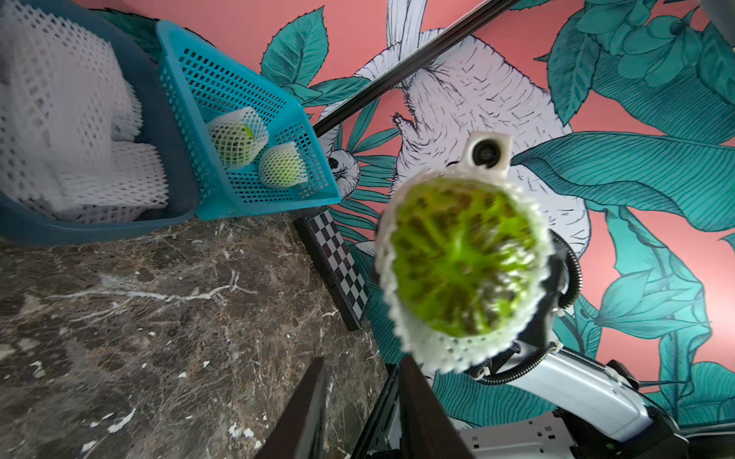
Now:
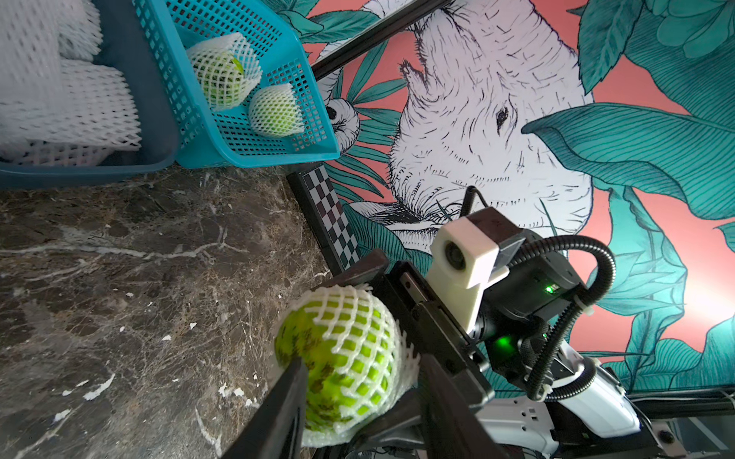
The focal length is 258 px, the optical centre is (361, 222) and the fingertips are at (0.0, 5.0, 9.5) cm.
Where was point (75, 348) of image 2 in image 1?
[104, 382]
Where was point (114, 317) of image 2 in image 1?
[138, 354]
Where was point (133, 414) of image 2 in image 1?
[149, 449]
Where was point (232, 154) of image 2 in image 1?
[244, 205]
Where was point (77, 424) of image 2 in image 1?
[101, 455]
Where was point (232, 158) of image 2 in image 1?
[243, 208]
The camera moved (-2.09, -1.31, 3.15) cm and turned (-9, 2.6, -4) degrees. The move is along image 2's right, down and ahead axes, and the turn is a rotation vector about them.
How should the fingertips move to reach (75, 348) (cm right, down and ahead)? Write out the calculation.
Match in image 1: (104, 382)
Lens distortion: small, but non-square pixels can throw off triangulation
Depth ≈ 20.5 cm
Right of the camera ≈ -22.7 cm
Down from the camera ≈ 9.4 cm
From the fingertips = (right, down, depth) - fingertips = (-22.7, 9.4, 20.5) - (0.0, 5.0, 9.5) = (-22.7, 4.4, 11.0) cm
Between the fingers? no
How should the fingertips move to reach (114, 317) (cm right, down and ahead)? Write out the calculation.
Match in image 1: (138, 354)
Lens distortion: small, but non-square pixels can throw off triangulation
Depth ≈ 23.2 cm
Right of the camera ≈ -22.2 cm
Down from the camera ≈ 8.0 cm
From the fingertips = (right, down, depth) - fingertips = (-22.2, 8.0, 23.2) - (0.0, 5.0, 9.5) = (-22.2, 3.0, 13.7) cm
Between the fingers? no
